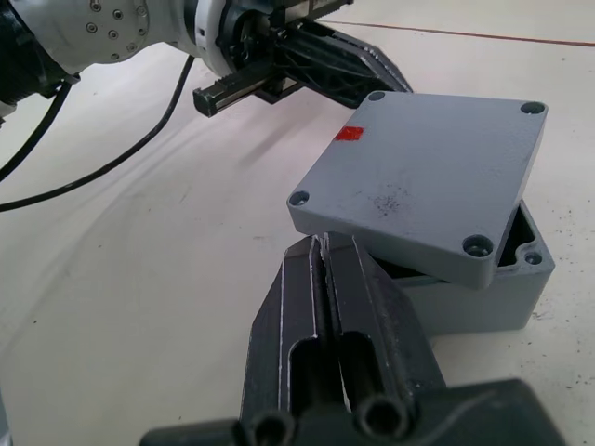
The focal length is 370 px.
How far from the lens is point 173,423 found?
13.8 cm

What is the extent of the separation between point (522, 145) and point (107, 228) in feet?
0.698

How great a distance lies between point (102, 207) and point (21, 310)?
0.071 metres

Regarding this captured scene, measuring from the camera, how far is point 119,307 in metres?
0.178

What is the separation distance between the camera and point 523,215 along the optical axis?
0.376 ft

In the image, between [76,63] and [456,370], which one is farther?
[76,63]

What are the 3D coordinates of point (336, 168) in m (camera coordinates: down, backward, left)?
(-0.018, -0.124, -0.012)

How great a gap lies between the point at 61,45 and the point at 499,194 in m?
0.224

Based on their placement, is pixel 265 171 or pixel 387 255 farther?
pixel 265 171

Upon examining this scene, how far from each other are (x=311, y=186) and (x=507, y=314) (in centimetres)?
8.2

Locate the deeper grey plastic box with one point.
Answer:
(483, 293)

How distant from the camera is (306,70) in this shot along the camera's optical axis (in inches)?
7.06

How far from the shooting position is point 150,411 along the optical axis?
0.142 m

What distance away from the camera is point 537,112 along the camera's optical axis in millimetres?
124

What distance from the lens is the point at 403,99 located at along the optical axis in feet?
0.462

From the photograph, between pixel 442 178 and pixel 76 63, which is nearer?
pixel 442 178

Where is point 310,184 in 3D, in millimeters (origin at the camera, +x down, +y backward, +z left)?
(-12, -121, -3)

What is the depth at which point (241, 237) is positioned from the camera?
194 mm
